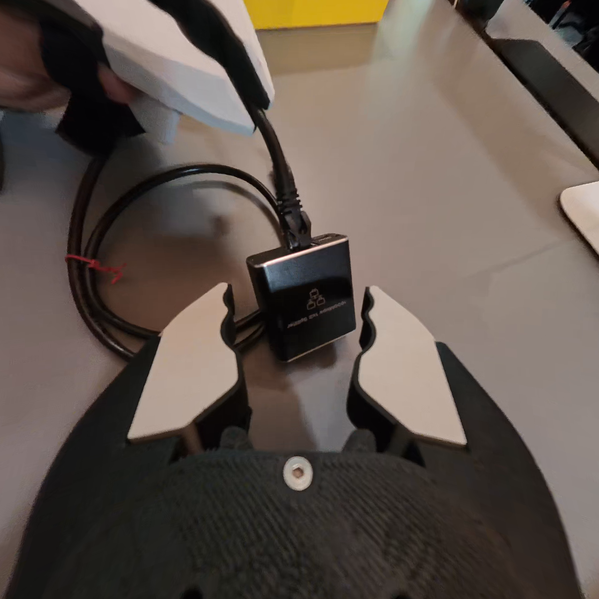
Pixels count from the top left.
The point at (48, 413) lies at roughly 12.6 centimeters from the camera.
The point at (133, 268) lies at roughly 16.0 centimeters from the camera.
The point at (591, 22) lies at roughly 110.0 centimeters from the camera.
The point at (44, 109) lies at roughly 15.7 centimeters from the camera.
